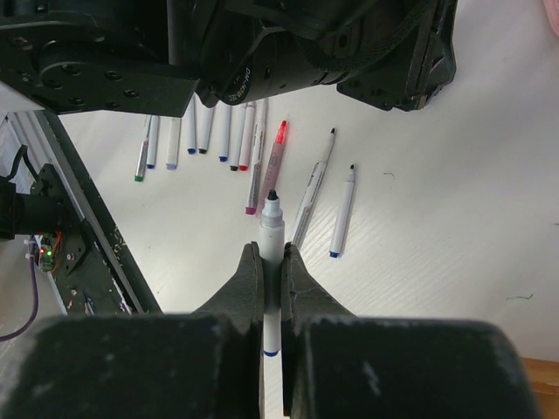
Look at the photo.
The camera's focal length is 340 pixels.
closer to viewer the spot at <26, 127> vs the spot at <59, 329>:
spot at <59, 329>
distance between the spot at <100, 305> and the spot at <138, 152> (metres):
0.223
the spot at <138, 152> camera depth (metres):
0.474
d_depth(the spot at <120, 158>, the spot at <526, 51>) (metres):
0.234
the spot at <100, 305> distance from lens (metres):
0.480
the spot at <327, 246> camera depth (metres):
0.324
